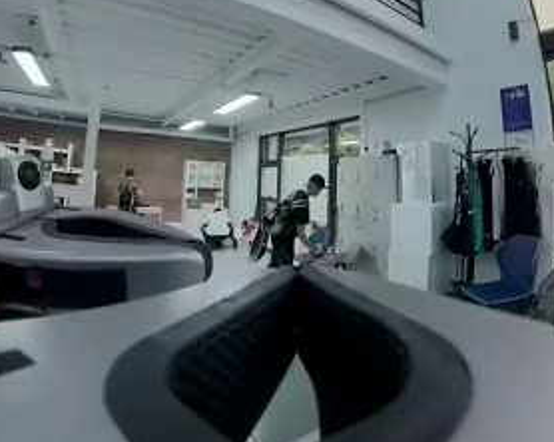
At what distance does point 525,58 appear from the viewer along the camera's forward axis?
6.849 feet

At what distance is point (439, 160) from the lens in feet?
9.56

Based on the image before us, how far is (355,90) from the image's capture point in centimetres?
392.2

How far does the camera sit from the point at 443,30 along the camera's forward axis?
2734 mm

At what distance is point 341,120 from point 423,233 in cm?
249.6

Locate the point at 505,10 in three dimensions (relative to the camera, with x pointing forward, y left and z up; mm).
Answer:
(2098, -2427, 2020)

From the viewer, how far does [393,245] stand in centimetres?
322.6

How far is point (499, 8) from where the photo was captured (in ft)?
7.03

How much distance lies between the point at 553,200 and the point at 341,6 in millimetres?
2557

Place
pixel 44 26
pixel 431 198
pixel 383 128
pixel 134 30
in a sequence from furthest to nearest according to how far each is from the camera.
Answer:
pixel 383 128 > pixel 431 198 > pixel 134 30 > pixel 44 26

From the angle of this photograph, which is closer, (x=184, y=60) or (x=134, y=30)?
(x=134, y=30)

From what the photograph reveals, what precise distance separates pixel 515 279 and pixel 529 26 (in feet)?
7.93

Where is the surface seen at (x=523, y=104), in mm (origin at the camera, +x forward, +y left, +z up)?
(2210, -2379, 956)

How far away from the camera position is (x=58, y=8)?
1784 millimetres

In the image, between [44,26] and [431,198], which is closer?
[44,26]

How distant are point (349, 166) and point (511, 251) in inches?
85.28

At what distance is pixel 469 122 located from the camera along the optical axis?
8.881ft

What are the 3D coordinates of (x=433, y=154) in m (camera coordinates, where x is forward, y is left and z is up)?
(2.865, -1.638, 0.624)

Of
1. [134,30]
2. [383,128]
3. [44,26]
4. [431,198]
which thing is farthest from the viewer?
[383,128]

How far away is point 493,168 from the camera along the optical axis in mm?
2361

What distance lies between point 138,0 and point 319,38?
4.888 feet

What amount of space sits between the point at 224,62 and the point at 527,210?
11.240 ft

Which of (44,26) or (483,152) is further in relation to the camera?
(483,152)
